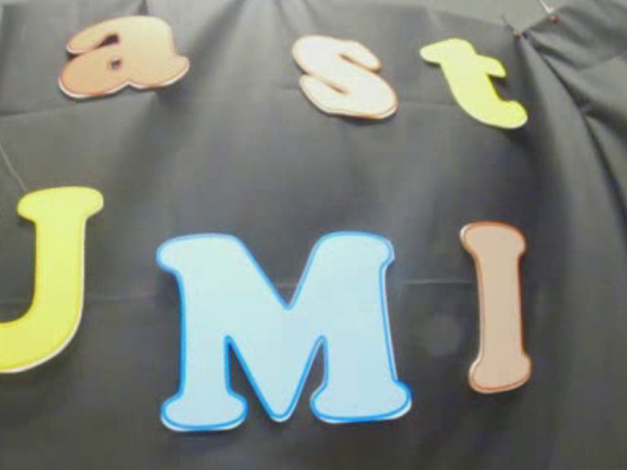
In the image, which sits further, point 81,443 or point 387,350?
point 387,350

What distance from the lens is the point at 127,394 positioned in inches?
26.87

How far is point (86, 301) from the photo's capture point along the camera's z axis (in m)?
0.720

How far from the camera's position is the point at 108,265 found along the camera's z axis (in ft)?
2.486

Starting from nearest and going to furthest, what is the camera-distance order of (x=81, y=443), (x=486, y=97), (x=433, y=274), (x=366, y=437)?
1. (x=81, y=443)
2. (x=366, y=437)
3. (x=433, y=274)
4. (x=486, y=97)

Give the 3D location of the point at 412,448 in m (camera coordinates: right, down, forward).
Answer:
(0.194, 0.383, 0.791)

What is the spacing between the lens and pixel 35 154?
2.693ft

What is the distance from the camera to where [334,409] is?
75.9 cm

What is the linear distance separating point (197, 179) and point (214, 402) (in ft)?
1.409

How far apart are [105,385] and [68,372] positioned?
0.062 metres

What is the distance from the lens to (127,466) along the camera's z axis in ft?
2.093

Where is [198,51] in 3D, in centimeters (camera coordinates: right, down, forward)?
(-20.0, -45.3, 101.9)

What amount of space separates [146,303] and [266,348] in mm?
206

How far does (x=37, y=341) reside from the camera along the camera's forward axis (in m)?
0.670

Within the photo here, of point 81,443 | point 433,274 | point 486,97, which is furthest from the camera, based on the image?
point 486,97

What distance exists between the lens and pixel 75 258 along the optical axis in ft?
2.426

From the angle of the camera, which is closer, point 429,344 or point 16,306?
point 16,306

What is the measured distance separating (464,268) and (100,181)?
0.689 metres

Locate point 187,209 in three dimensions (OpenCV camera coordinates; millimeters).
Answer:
(-208, -50, 840)

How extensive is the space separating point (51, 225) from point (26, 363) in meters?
0.266

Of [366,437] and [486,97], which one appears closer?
[366,437]

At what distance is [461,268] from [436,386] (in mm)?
256

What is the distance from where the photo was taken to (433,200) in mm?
1005
